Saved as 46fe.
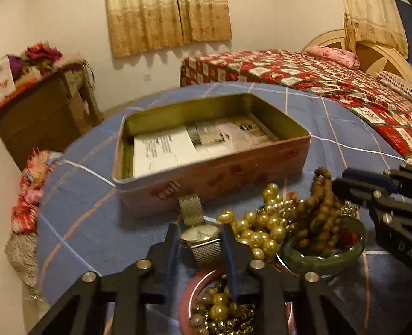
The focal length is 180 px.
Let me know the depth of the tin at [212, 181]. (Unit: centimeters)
15.8 centimeters from the camera.

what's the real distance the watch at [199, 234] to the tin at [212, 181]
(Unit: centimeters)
Looks like 5.1 centimeters.

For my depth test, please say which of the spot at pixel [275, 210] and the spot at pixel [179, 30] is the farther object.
The spot at pixel [179, 30] is more distant.

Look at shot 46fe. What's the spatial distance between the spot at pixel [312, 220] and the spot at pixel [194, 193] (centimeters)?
Around 9.9 centimeters, point to point.

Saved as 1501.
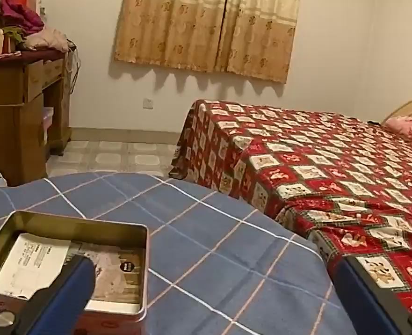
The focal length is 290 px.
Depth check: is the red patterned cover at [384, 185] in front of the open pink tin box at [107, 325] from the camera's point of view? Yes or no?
no

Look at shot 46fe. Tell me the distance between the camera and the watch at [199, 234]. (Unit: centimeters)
Looks like 12.1 centimeters.

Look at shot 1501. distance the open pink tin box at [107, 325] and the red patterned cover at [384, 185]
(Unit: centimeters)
Around 86.1 centimeters, point to point.

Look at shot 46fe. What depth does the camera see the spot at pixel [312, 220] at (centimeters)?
I'd estimate 11.2 centimeters.

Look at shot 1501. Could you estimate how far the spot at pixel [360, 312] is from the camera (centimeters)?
Somewhere near 8.1 centimeters.

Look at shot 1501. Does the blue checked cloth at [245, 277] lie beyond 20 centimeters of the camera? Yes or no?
yes

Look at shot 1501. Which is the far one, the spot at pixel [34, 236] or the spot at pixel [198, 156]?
The more distant is the spot at pixel [198, 156].

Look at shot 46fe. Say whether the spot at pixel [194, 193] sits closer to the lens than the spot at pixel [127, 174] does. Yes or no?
yes

